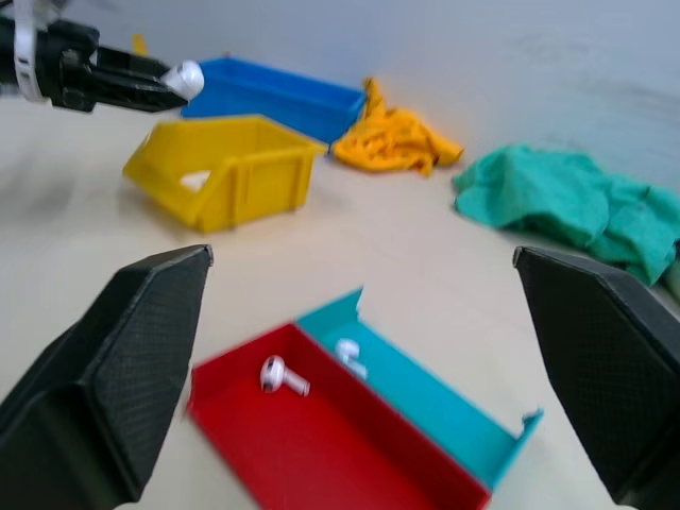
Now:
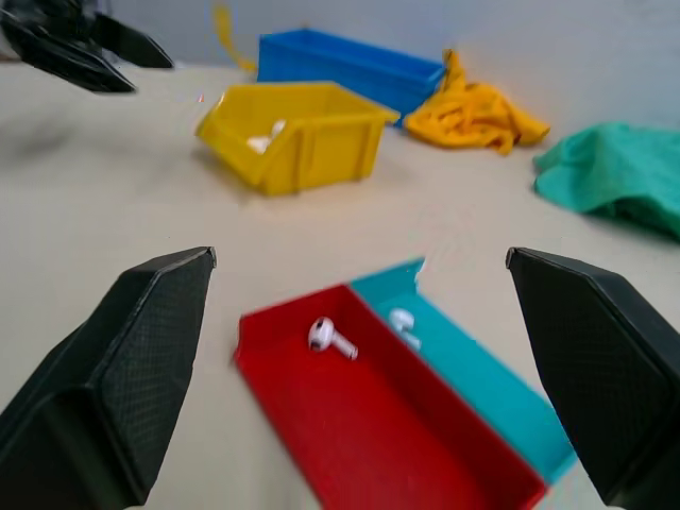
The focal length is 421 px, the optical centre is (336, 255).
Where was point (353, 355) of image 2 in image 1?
[305, 391]
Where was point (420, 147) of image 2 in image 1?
[348, 173]
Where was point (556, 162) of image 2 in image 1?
[472, 182]
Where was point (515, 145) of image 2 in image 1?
[435, 166]
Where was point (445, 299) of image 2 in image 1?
[385, 324]
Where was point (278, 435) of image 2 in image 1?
[240, 481]
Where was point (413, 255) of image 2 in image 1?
[353, 285]
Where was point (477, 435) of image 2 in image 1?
[426, 454]
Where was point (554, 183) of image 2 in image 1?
[471, 202]
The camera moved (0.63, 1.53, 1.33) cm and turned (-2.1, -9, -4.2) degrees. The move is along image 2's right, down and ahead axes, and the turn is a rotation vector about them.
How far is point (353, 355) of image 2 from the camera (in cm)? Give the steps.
Same point in image 1: (305, 391)
Lens distortion: small
Without the rotation = (305, 391) rotated by (2.1, 9, 4.2) degrees = (362, 374)
Disparity in y = 374 - 355 = 19 px
Pixels from centre = 374 - 255 = 119 px
Depth = (focal length * move down - pixels from centre * move ahead) / disparity = (421 * 1.53 - 119 * 1.33) / 19 = (644.13 - 158.27) / 19 = 485.86 / 19 = 25.6 cm
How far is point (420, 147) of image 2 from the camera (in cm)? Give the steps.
Same point in image 1: (348, 173)
Lens distortion: small
Without the rotation = (348, 173) rotated by (2.1, 9, 4.2) degrees = (422, 159)
Disparity in y = 159 - 147 = 12 px
Pixels from centre = 159 - 255 = -96 px
Depth = (focal length * move down - pixels from centre * move ahead) / disparity = (421 * 1.53 - (-96) * 1.33) / 12 = (644.13 - (-127.68)) / 12 = 771.81 / 12 = 64.3 cm
